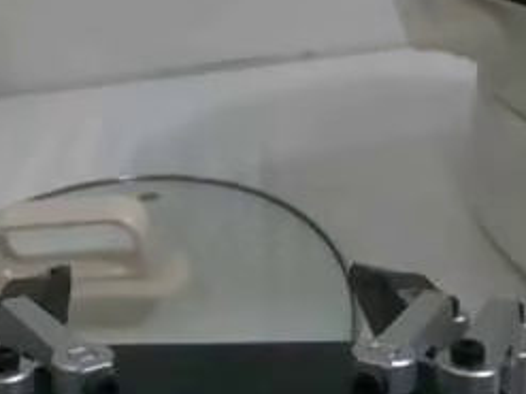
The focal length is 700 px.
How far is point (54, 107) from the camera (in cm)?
66.8
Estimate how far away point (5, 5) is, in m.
0.683
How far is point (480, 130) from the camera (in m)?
0.364
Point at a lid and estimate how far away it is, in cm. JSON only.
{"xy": [228, 254], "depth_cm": 40.4}
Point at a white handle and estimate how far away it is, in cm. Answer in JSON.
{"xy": [452, 26], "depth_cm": 31.8}
